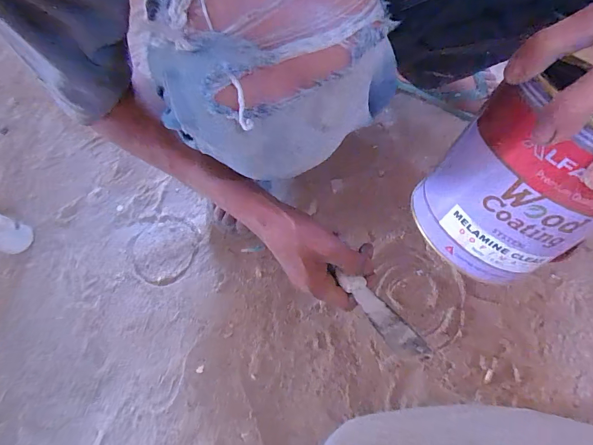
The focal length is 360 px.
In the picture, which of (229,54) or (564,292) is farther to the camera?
(564,292)

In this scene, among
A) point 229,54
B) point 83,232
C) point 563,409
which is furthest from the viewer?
point 83,232

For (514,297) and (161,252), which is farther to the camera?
(161,252)

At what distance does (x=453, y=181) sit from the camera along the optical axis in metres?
0.260

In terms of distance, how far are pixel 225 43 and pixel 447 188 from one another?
183 millimetres

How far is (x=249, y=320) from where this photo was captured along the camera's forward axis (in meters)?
0.549

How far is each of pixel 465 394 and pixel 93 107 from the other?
1.845ft

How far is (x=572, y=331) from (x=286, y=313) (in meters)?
0.410

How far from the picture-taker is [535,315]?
0.514 meters

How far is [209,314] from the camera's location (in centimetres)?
55.2

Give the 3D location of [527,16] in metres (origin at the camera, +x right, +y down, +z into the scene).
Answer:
(0.201, -0.178, 0.308)

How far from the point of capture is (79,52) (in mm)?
287

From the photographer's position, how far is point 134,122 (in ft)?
1.142

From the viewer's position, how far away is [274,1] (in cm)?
15.7

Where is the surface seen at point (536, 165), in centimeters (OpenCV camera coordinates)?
(13.6, -3.2, 20.2)

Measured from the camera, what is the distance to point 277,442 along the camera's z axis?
49.3cm

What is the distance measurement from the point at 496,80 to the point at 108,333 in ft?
2.370

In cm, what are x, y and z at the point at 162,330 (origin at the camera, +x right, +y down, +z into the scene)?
(-20.0, 16.2, 54.1)

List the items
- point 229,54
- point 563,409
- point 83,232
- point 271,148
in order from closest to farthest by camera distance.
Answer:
point 229,54, point 271,148, point 563,409, point 83,232

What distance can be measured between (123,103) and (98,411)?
43.6 centimetres

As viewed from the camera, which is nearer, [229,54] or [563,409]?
[229,54]

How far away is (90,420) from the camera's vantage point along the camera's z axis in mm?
513

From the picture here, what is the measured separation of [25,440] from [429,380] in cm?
56.2
